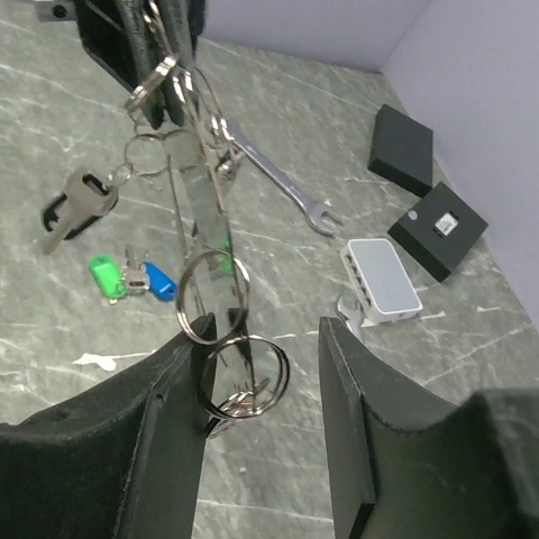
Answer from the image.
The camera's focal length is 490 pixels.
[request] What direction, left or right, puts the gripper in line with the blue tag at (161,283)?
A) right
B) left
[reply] B) left
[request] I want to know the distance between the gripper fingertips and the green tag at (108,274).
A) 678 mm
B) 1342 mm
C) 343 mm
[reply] C) 343 mm
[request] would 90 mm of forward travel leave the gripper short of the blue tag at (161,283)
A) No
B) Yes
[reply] B) Yes
